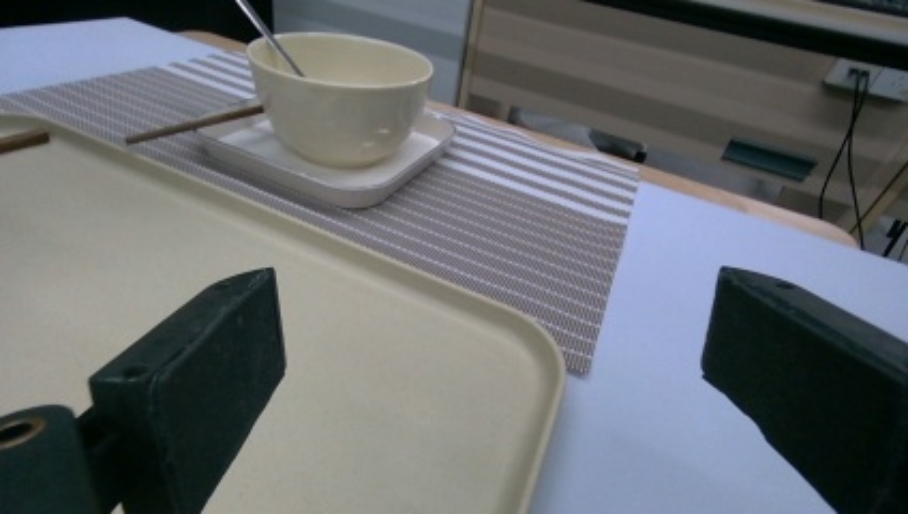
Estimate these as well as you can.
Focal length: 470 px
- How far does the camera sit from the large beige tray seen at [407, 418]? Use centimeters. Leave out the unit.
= 17.3
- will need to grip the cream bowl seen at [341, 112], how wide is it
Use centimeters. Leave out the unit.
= 10.2
